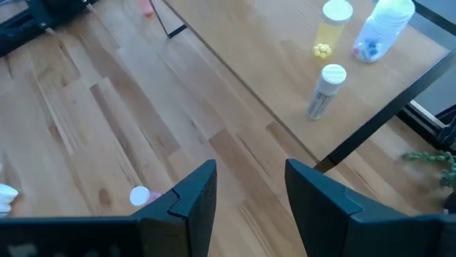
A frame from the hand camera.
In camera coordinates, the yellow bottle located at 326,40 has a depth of 25 cm.
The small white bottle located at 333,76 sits 18 cm from the camera.
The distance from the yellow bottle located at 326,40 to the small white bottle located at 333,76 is 9 cm.
